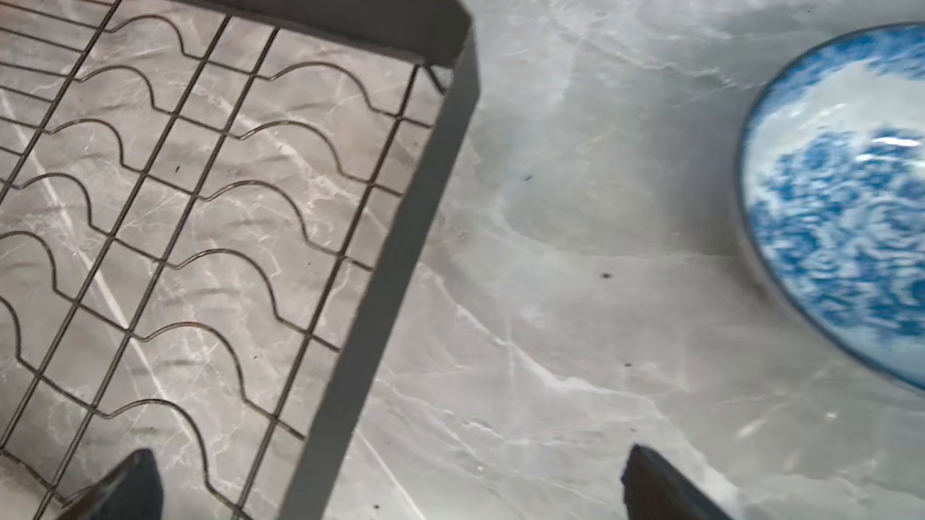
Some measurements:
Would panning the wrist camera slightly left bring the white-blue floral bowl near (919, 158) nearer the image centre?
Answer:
no
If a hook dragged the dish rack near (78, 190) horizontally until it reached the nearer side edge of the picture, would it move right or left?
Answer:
left
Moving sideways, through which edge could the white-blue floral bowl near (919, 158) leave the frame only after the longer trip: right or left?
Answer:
left
